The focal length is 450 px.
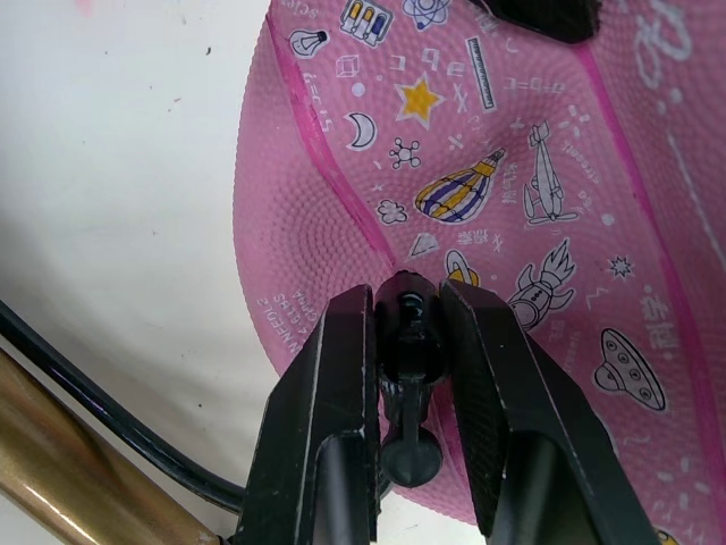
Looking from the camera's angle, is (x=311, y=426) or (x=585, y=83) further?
(x=585, y=83)

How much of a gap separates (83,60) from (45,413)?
0.411ft

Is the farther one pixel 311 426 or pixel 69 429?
pixel 69 429

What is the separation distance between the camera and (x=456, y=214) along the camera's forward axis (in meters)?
0.11

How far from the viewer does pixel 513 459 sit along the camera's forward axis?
0.06 metres

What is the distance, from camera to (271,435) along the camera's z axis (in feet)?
0.20

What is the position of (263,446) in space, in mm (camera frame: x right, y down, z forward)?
(-14, 24, 61)

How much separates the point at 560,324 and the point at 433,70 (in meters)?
0.06

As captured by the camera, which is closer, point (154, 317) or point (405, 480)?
point (405, 480)

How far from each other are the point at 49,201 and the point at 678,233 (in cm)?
19.2

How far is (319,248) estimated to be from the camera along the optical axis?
0.367ft

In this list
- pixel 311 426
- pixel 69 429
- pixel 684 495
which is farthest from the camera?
pixel 69 429

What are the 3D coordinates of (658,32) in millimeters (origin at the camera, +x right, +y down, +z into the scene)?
(48, -39, 72)

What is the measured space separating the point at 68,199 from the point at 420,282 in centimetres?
13.8

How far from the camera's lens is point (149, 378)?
0.17 metres

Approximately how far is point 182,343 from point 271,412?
0.410 ft

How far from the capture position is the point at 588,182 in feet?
0.31

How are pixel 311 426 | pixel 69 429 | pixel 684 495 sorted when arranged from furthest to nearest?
pixel 69 429 > pixel 684 495 > pixel 311 426

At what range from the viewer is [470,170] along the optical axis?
10.3 cm

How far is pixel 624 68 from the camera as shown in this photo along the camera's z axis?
81 millimetres

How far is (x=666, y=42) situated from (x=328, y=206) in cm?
7.1

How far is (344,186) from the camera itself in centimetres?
10.4

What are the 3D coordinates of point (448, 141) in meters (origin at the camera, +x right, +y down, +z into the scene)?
(0.019, -0.028, 0.098)
